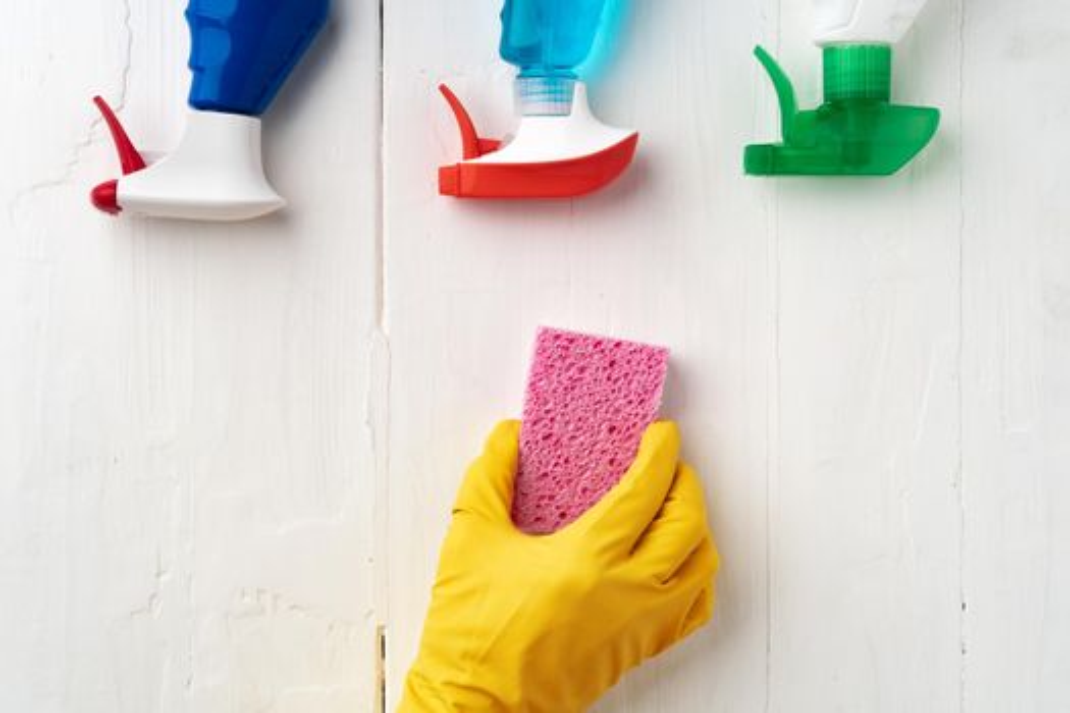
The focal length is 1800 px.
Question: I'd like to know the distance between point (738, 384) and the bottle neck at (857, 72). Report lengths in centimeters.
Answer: Around 17 cm.

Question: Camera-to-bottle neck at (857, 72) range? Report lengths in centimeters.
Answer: Around 87 cm.

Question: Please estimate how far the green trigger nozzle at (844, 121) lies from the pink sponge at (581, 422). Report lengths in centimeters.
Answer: Around 20 cm.

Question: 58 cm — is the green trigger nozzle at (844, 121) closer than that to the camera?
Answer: No.

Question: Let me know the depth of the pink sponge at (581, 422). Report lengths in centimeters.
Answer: Around 89 cm.

